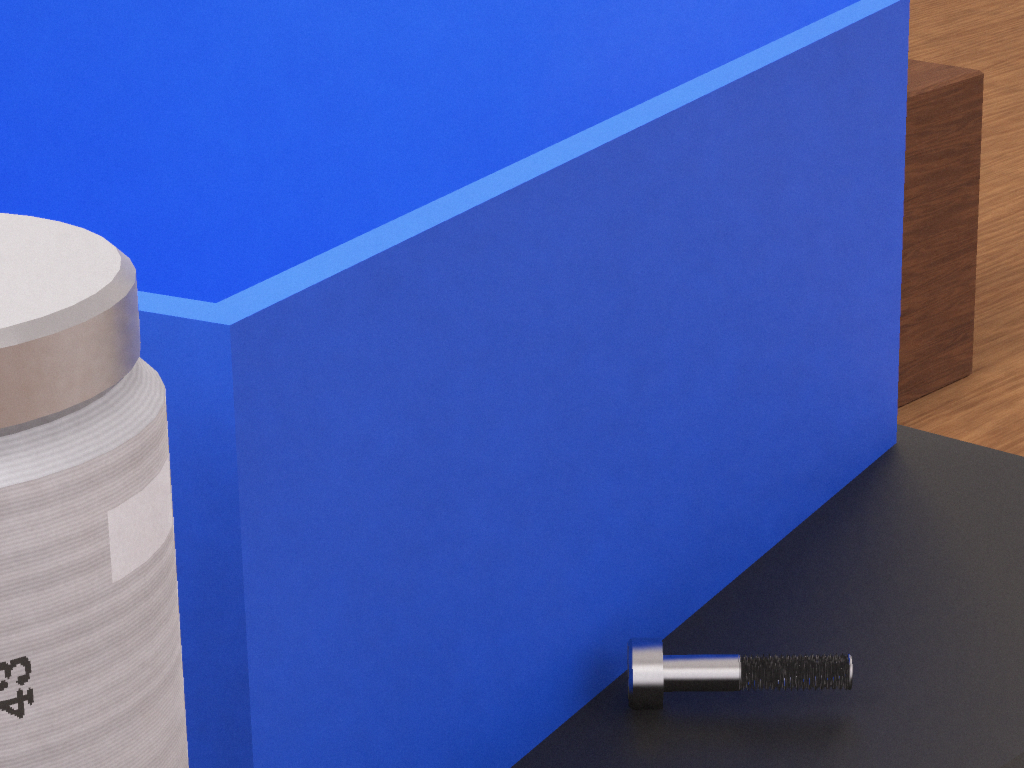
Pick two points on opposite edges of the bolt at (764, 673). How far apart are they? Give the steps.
True size ≈ 4.7 cm
Endpoints: (628, 673), (852, 673)
Size in the image = 852 - 628 = 224 px
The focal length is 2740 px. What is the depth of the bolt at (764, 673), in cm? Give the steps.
Depth = focal length * true size / size in the image = 2740 * 4.7 / 224 = 57.5 cm
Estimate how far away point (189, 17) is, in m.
0.790
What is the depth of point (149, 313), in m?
0.451
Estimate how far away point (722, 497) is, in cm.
63.1
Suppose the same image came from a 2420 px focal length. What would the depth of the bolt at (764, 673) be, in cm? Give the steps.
Depth = focal length * true size / size in the image = 2420 * 4.7 / 224 = 50.8 cm
